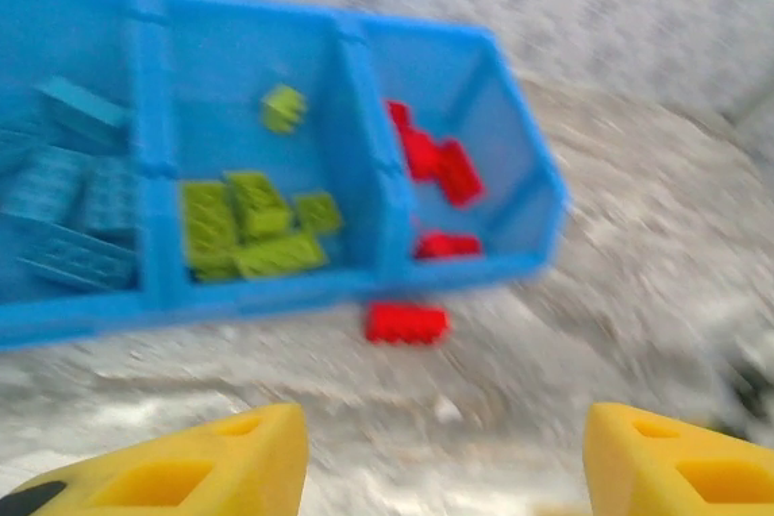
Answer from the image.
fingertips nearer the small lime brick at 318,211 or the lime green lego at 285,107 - The small lime brick.
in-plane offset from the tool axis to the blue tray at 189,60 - 21.0 centimeters left, 1.4 centimeters up.
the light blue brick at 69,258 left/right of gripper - Left.
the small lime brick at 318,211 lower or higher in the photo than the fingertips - Higher.
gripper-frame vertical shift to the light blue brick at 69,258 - 10.1 centimeters down.
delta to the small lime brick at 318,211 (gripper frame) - 10.6 centimeters left, 10.4 centimeters down, 34.0 centimeters forward.
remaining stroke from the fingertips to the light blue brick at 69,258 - 25.0 centimeters.
